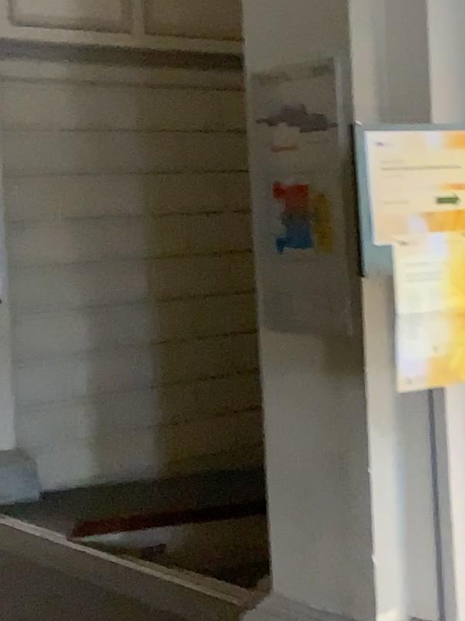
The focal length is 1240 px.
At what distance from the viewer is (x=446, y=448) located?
3.93 m

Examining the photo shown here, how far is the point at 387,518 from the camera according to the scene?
3.95 metres

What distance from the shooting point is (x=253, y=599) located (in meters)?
5.01

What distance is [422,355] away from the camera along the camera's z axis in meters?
3.40

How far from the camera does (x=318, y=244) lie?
13.5 feet

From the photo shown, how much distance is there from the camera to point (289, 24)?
4.13 meters

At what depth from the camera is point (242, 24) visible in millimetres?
4244
